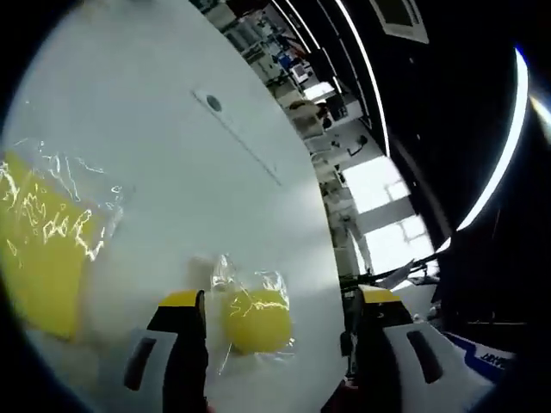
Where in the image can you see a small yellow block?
[256,320]

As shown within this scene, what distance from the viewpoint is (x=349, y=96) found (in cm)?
577.4

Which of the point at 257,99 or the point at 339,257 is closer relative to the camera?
the point at 257,99

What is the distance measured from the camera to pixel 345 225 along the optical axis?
456.6 centimetres

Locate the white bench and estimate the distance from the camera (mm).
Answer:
[197,173], 206 mm

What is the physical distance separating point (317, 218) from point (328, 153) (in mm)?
3089

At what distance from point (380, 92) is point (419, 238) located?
152.18 inches

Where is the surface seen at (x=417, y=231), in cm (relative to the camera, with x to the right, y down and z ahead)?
(364.6, 63.9, 378.9)

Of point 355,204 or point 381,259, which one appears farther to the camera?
point 355,204

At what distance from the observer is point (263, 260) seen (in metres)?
0.27

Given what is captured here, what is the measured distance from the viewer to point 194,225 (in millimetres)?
177

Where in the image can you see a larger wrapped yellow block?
(44, 249)

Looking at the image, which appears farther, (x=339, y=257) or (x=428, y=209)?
(x=428, y=209)

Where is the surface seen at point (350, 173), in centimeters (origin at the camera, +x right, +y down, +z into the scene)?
(228.5, -107.1, 545.5)

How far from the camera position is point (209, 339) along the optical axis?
0.13 metres

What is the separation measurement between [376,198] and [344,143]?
246.6 centimetres

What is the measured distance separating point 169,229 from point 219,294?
0.09 metres

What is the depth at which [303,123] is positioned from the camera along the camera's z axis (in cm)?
213.6

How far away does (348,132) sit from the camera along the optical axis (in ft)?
20.21

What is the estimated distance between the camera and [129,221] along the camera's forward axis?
111mm
